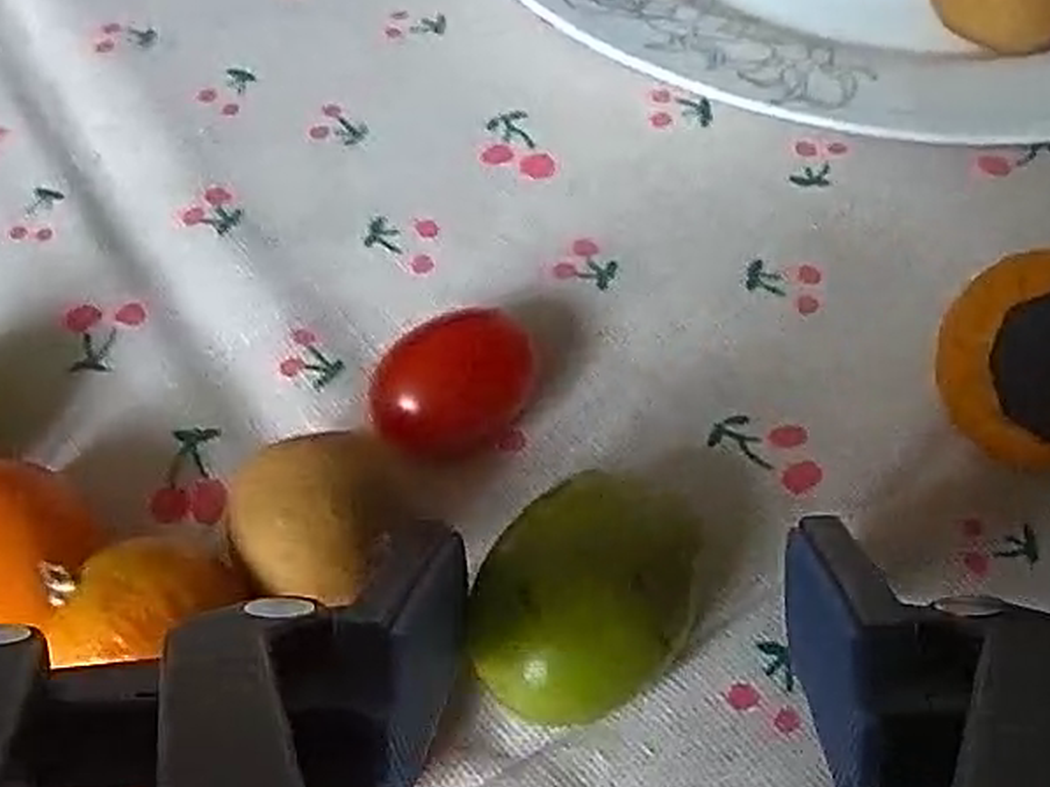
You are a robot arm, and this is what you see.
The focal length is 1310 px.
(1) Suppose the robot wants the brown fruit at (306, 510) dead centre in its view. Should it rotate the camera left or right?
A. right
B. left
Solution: B
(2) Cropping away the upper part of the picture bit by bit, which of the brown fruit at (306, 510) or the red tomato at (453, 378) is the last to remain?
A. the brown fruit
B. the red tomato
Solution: A
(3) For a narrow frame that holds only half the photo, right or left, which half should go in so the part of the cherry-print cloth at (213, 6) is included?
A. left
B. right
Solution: A
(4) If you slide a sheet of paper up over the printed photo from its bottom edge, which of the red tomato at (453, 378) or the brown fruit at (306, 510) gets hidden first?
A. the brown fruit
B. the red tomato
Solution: A
